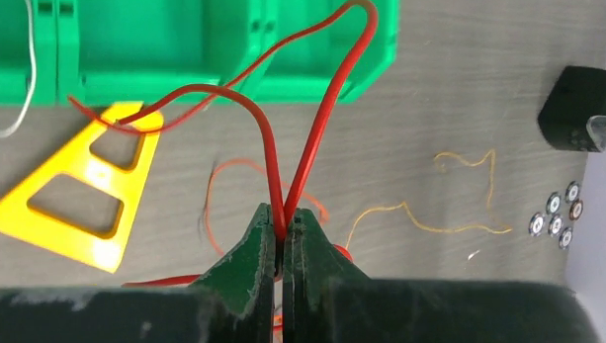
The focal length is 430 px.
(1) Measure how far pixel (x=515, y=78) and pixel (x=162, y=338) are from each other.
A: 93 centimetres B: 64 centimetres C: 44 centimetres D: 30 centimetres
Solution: B
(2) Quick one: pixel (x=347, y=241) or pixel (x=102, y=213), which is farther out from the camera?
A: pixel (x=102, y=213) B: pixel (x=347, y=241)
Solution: B
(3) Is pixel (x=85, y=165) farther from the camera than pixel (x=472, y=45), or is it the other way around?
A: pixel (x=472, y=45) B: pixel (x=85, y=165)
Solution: A
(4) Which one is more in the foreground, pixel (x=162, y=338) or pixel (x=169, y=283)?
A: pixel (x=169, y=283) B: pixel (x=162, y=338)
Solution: B
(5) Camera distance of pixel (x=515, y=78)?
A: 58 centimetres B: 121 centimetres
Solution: A
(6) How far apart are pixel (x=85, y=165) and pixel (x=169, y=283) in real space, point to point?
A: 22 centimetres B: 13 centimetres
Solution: B
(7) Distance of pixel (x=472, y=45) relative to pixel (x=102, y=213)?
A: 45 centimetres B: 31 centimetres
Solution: A
